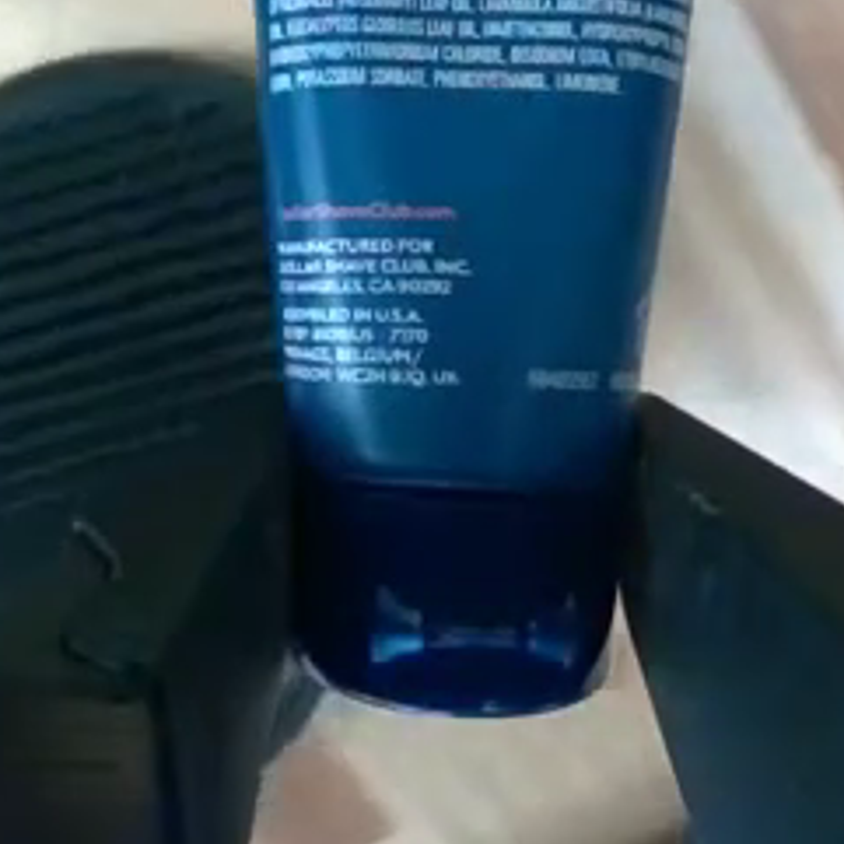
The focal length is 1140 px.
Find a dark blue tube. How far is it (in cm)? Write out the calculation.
Pixel: (471, 43)
Endpoints: (267, 171), (667, 171)
Apparent size = 667 - 267 = 400 px
Physical size ≈ 3.1 cm
Depth = focal length · physical size / apparent size = 1140 · 3.1 / 400 = 8.8 cm
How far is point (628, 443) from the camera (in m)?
0.093
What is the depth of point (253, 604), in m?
0.079
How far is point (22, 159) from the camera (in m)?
0.129
